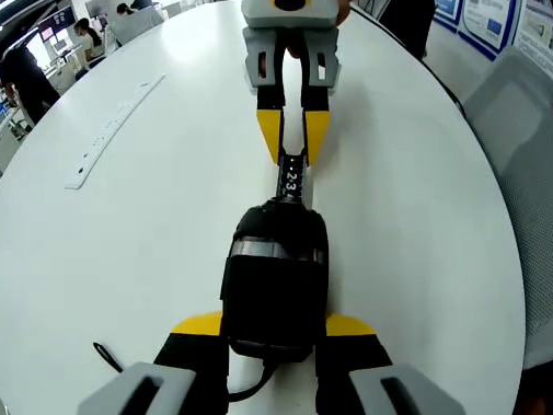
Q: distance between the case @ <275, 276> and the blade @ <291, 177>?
11.5 centimeters
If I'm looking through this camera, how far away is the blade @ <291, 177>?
18.7 centimeters
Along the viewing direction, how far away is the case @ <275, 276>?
8.5 centimeters
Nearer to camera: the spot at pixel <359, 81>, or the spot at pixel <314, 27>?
The spot at pixel <314, 27>
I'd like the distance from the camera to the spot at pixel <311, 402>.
11.6 centimeters
